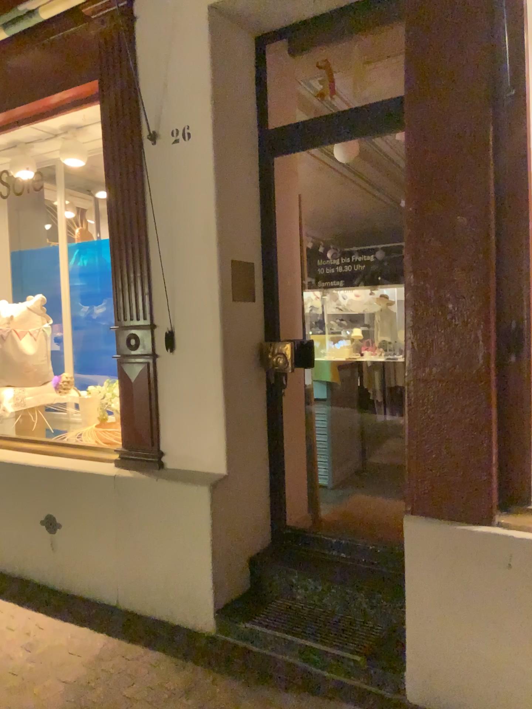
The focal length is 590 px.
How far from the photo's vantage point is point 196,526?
109 inches

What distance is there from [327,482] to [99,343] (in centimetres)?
197

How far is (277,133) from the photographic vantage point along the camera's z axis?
3002 mm

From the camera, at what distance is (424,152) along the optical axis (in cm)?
215

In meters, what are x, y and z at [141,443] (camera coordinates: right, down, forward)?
(-0.65, 0.51, 3.10)

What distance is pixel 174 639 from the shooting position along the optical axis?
267 centimetres

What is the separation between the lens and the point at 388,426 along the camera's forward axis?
4918 mm

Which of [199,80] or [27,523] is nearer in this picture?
[199,80]

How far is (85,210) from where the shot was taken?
459 cm

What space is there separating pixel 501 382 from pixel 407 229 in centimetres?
64

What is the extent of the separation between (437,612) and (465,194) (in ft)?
4.90

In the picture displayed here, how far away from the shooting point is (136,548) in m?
2.98

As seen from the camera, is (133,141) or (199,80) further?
(133,141)

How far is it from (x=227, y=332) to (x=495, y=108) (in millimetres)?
1487

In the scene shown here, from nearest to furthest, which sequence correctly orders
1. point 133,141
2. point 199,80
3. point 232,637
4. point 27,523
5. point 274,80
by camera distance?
point 232,637 < point 199,80 < point 133,141 < point 274,80 < point 27,523

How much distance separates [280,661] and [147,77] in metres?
2.77

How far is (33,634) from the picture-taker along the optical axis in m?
2.77

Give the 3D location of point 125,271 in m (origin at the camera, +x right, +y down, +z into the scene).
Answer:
(-0.74, -0.40, 3.12)

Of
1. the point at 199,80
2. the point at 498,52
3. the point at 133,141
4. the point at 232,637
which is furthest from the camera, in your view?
the point at 133,141

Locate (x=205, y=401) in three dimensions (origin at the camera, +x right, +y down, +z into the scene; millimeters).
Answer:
(-291, 268, 2887)

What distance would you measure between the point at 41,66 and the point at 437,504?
3.14 m

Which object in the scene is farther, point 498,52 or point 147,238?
point 147,238

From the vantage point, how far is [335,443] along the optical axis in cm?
473
